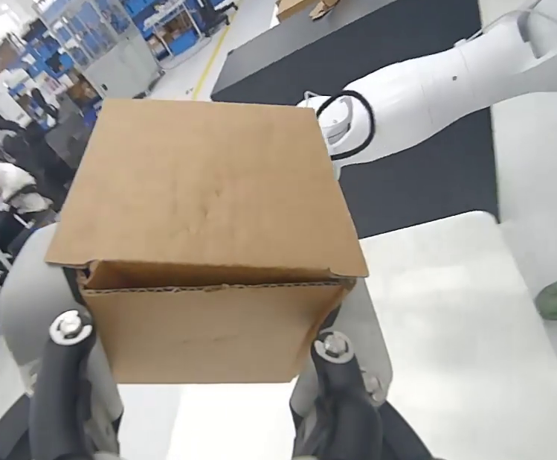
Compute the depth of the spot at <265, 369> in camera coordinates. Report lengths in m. 0.129
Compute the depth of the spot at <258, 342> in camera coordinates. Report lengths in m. 0.114
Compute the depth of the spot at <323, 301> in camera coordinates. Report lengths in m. 0.101
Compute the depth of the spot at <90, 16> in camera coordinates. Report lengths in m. 4.917
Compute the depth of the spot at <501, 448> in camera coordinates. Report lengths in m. 0.446
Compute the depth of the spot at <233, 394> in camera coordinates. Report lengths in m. 0.629
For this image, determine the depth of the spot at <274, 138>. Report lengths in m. 0.123
